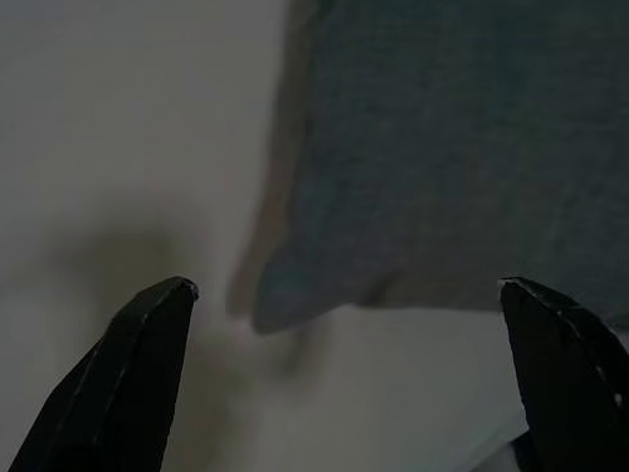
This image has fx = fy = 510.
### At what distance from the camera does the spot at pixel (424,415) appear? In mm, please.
216 millimeters

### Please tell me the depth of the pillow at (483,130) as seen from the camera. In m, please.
0.204 meters

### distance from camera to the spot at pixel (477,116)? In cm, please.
20.4 centimeters

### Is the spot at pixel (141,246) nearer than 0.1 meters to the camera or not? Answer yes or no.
no

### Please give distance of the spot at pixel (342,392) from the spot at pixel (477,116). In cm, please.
12.5 centimeters

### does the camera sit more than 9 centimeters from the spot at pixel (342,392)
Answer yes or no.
yes

